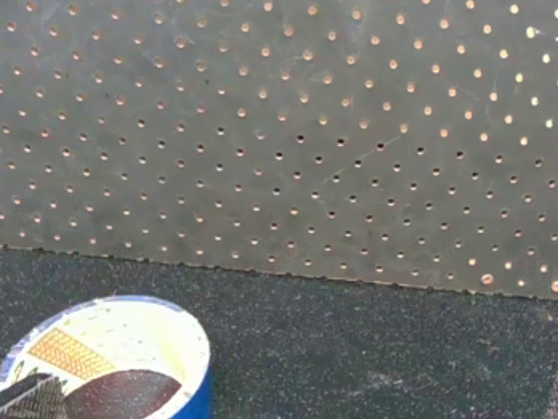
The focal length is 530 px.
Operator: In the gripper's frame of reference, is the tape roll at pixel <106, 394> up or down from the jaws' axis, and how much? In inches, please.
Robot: The gripper should go 5.4 in down.
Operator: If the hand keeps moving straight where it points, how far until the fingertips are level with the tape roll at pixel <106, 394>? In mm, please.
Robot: 126 mm ahead.
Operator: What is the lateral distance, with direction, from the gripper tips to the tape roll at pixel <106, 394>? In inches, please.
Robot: I'd say 4.3 in to the left.
